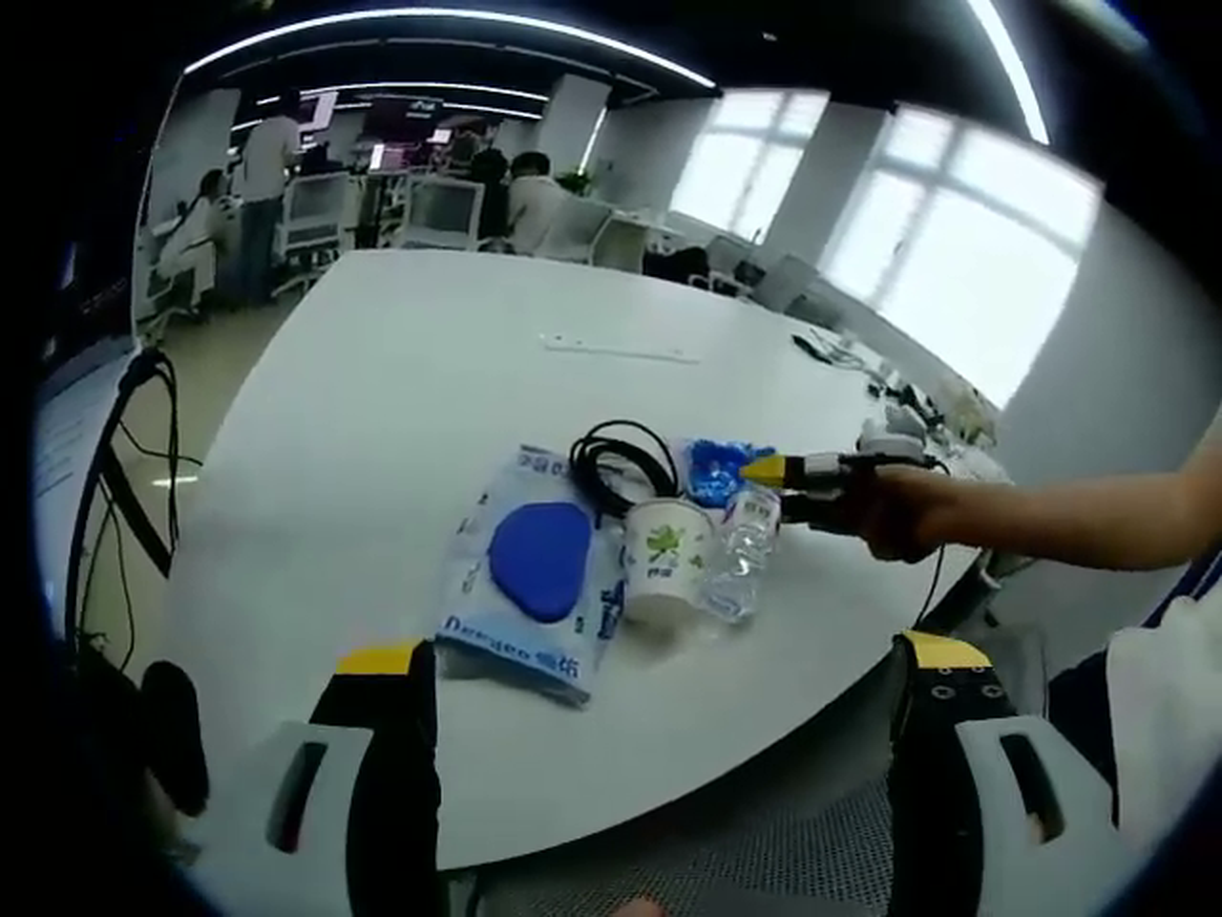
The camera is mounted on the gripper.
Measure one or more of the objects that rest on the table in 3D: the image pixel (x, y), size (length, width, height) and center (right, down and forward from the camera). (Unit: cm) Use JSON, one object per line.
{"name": "white paper cup", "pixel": [669, 543], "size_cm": [7.9, 6.6, 6.3], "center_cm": [3.4, 8.3, 29.1]}

